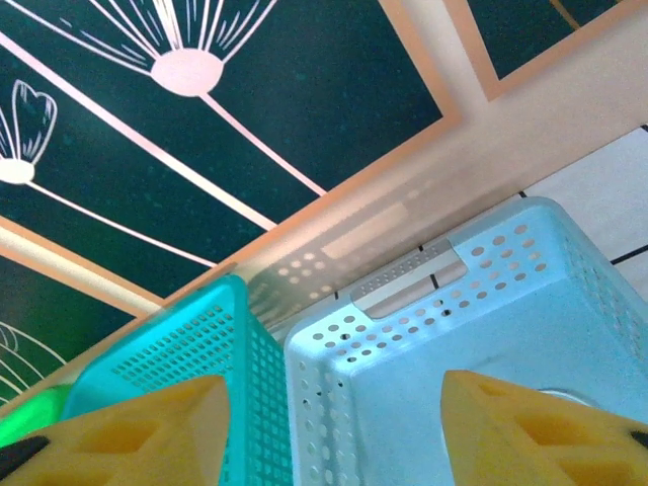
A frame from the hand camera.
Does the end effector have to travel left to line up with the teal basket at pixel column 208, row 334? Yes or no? yes
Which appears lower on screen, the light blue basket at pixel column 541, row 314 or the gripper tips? the gripper tips
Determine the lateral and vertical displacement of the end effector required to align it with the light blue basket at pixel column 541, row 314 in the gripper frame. right by 15.1 cm, down by 9.6 cm
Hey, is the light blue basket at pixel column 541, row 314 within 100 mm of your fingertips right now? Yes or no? no
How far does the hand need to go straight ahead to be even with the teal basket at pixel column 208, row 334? roughly 24.9 cm
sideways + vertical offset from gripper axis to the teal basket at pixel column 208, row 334 left by 11.8 cm, down by 18.3 cm
